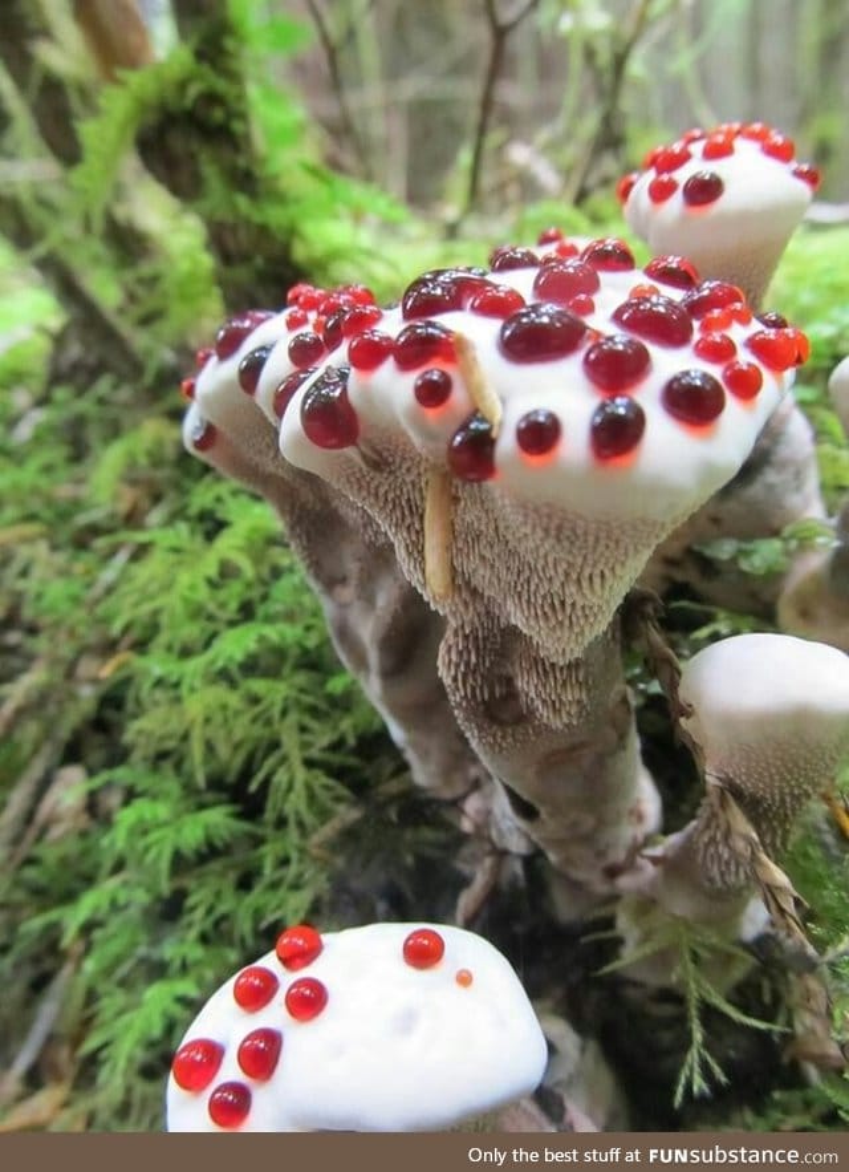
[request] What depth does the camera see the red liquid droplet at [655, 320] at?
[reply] 122 mm
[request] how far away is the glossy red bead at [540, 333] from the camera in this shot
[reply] 119 mm
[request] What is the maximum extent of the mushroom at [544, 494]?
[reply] 58 mm
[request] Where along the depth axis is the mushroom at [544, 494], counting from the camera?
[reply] 119 mm
